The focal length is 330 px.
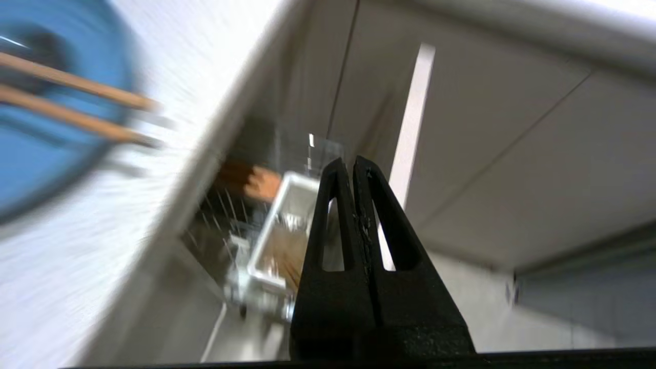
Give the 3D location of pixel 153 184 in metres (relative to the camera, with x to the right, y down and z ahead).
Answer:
(-0.101, -0.002, 0.194)

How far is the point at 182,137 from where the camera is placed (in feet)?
0.665

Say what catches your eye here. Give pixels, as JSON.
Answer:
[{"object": "white utensil box", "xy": [279, 225]}, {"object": "wooden chopsticks", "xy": [81, 84]}]

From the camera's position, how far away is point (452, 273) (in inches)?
42.94

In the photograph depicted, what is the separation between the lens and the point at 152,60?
0.722ft

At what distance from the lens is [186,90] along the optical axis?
215 millimetres

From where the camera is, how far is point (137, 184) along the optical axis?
19.4 cm

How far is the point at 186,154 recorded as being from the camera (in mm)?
200

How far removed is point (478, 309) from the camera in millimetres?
1060

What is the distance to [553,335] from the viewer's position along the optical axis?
1052 millimetres

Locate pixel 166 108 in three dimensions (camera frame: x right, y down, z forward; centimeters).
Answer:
(-10.1, -5.0, 21.0)
